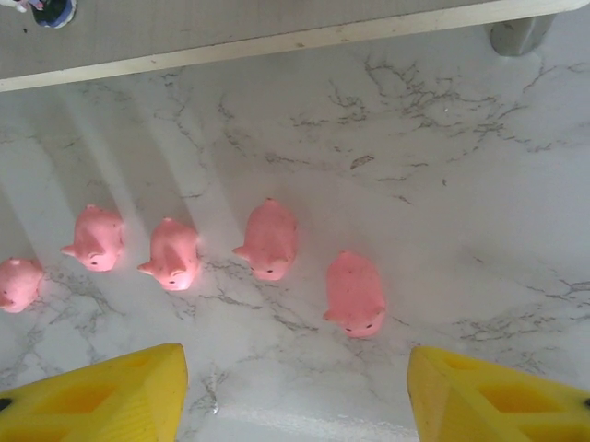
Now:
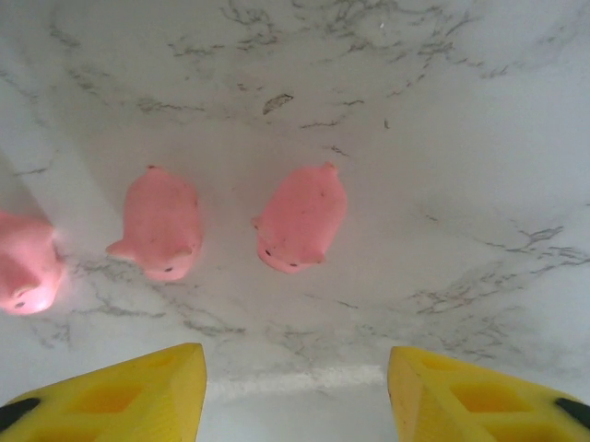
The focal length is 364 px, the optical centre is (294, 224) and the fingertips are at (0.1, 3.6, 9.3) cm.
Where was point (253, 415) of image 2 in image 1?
[315, 400]
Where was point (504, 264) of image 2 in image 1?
[544, 307]
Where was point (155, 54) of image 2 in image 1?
[281, 124]
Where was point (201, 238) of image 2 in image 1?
[295, 253]
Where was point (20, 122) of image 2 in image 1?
[190, 164]
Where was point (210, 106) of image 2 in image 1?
[313, 161]
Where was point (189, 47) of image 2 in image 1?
[304, 120]
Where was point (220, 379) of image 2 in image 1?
[294, 366]
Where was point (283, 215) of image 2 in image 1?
[355, 242]
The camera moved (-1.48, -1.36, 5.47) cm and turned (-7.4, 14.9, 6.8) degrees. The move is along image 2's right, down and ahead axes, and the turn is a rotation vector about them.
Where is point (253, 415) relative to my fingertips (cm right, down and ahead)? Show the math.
Match in image 1: (315, 400)
Lens distortion: small
With the camera's turn undone = (315, 400) rotated by (7.4, -14.9, -6.8) degrees = (238, 349)
Shift in y = 349 - 415 = -66 px
Pixels from centre = 349 - 224 = 125 px
Depth = (focal length × move down - pixels from centre × move ahead) / shift = (364 × (-1.36) - 125 × 5.47) / (-66) = (-495.04 - 683.75) / (-66) = -1178.79 / (-66) = 17.9 cm
Right of the camera = (x - centre x) × depth / focal length = (253 - 294) × 17.9 / 364 = -2.0 cm
Down from the camera = (y - centre y) × depth / focal length = (415 - 224) × 17.9 / 364 = 9.4 cm
From the fingertips = (right, down, depth) - fingertips = (-2.0, 9.4, 17.9) - (0.1, 3.6, 9.3) = (-2.1, 5.8, 8.6) cm
Would closing now pinch that exact spot? no
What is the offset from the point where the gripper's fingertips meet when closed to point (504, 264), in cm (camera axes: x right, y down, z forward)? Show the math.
Match in image 1: (544, 307)
Lens distortion: small
With the camera's turn undone = (544, 307) rotated by (7.4, -14.9, -6.8) degrees = (425, 231)
Shift in x = 425 - 504 = -79 px
Pixels from centre = 425 - 294 = 131 px
Depth = (focal length × move right - pixels from centre × move ahead) / shift = (364 × (-1.48) - 131 × 5.47) / (-79) = (-538.72 - 716.57) / (-79) = -1255.29 / (-79) = 15.9 cm
Right of the camera = (x - centre x) × depth / focal length = (504 - 294) × 15.9 / 364 = 9.2 cm
Down from the camera = (y - centre y) × depth / focal length = (264 - 224) × 15.9 / 364 = 1.7 cm
From the fingertips = (right, down, depth) - fingertips = (9.2, 1.7, 15.9) - (0.1, 3.6, 9.3) = (9.1, -1.9, 6.6) cm
Would closing now pinch that exact spot? no
